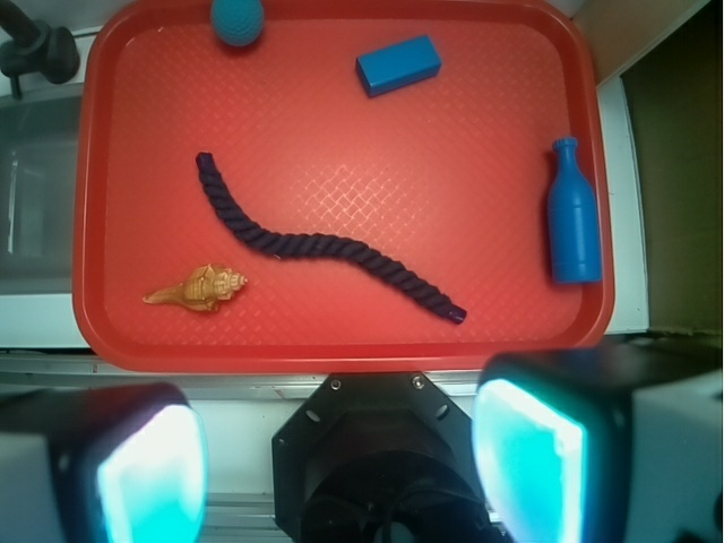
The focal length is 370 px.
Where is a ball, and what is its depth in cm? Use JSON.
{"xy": [236, 19], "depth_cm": 27.7}
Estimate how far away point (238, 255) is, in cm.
29.4
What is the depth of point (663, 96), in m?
0.281
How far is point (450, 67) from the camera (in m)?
0.306
